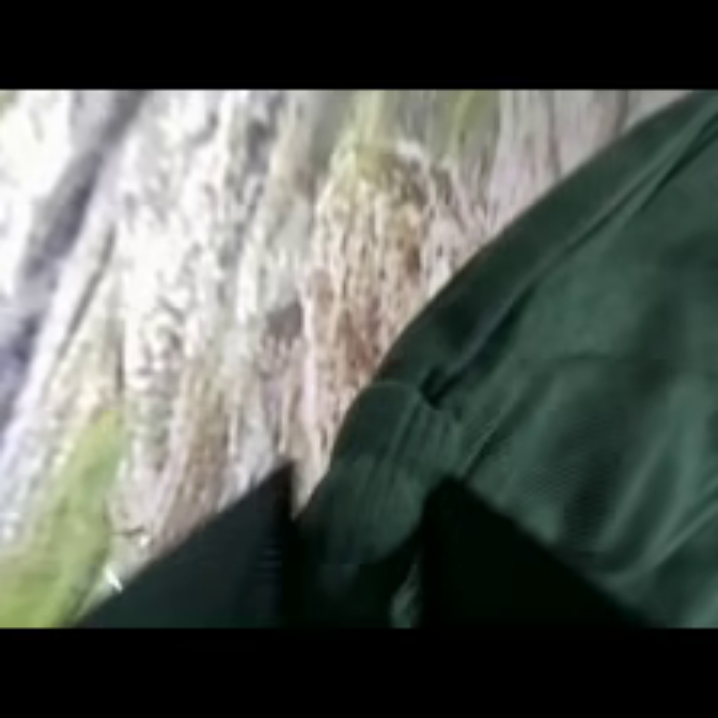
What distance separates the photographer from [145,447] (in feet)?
0.49

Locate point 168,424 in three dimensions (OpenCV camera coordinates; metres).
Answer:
(-0.032, 0.010, 0.149)

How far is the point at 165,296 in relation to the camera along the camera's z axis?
140 mm

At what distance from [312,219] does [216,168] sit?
0.89 inches

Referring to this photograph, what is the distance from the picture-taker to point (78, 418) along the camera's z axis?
0.14 m

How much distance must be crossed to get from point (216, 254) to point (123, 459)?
43 millimetres

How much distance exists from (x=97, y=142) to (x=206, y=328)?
0.127ft

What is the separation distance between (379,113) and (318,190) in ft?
0.07

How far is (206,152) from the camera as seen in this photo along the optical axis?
136 mm

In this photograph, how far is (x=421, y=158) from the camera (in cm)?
16.0

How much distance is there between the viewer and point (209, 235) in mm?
141

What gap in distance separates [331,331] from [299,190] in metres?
0.03

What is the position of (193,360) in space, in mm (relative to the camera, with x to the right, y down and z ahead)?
(-27, -2, 147)

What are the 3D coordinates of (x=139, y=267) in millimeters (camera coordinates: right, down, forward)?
(-35, -18, 136)

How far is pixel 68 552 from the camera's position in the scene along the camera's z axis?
5.78 inches

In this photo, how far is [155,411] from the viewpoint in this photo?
0.481 ft

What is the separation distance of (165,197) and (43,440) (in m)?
0.05

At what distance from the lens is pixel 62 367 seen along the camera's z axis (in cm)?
13.4
